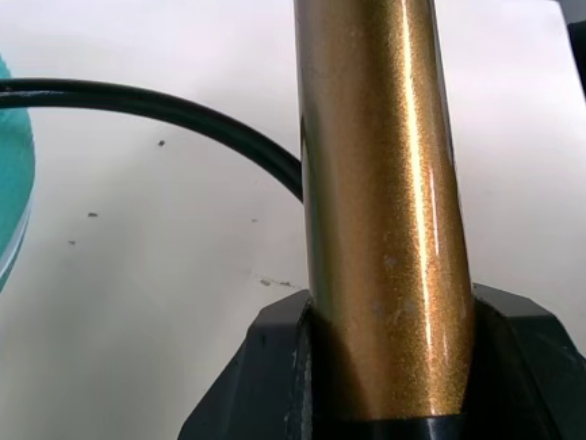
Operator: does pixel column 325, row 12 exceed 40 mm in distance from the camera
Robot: Yep.
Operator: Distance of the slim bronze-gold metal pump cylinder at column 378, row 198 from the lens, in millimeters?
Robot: 78
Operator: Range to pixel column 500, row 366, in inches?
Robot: 2.6
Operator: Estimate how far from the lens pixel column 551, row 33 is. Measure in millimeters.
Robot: 447
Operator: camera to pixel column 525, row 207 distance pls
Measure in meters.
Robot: 0.258
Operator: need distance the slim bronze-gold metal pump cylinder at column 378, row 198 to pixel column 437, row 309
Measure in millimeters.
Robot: 18
